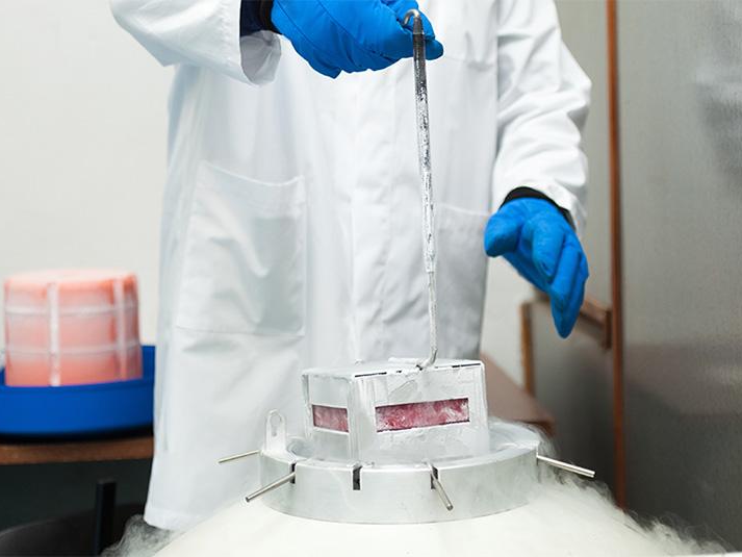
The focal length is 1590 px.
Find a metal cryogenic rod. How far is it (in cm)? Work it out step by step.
Pixel: (428, 183)
Edges: (414, 9), (434, 360)
Size in the image = √((434 - 414)² + (360 - 9)²) = 352 px
True size ≈ 36.4 cm
Depth = focal length · true size / size in the image = 1590 · 36.4 / 352 = 164.4 cm
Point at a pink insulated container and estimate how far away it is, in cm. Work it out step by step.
Pixel: (71, 328)
Edges: (5, 333), (136, 321)
Size in the image = √((136 - 5)² + (333 - 321)²) = 132 px
True size ≈ 20.9 cm
Depth = focal length · true size / size in the image = 1590 · 20.9 / 132 = 251.8 cm
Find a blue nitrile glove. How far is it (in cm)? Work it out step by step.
Pixel: (542, 253)
Edges: (508, 202), (577, 320)
Size in the image = √((577 - 508)² + (320 - 202)²) = 137 px
True size ≈ 17.2 cm
Depth = focal length · true size / size in the image = 1590 · 17.2 / 137 = 199.6 cm
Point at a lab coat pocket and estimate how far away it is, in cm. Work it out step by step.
Pixel: (244, 256)
Edges: (239, 332), (246, 178)
Size in the image = √((246 - 239)² + (332 - 178)²) = 154 px
True size ≈ 21.2 cm
Depth = focal length · true size / size in the image = 1590 · 21.2 / 154 = 218.9 cm
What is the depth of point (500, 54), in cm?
237.5
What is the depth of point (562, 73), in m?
2.351
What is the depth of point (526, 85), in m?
2.347
